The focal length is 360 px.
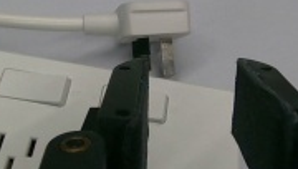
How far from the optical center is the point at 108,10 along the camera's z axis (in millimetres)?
211

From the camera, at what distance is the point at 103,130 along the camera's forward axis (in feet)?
0.258

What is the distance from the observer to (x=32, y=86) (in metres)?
0.157

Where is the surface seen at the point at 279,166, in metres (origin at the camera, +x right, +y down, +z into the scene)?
(0.030, 0.019, 0.080)

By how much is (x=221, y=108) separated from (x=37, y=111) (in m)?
0.080

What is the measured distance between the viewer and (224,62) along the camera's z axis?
0.203m

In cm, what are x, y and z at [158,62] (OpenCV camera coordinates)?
(0.5, -1.2, 19.0)

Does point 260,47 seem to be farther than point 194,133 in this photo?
Yes

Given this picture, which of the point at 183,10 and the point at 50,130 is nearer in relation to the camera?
the point at 50,130

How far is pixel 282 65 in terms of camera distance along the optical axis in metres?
0.206

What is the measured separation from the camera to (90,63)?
194 mm

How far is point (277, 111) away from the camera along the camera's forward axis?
0.081m

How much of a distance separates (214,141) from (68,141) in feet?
0.303

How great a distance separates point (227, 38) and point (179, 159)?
0.300 ft

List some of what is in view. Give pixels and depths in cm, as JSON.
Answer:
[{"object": "white plug", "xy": [151, 18], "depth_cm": 17.1}]

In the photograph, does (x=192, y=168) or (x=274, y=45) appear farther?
(x=274, y=45)

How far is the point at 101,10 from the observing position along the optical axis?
0.691 ft
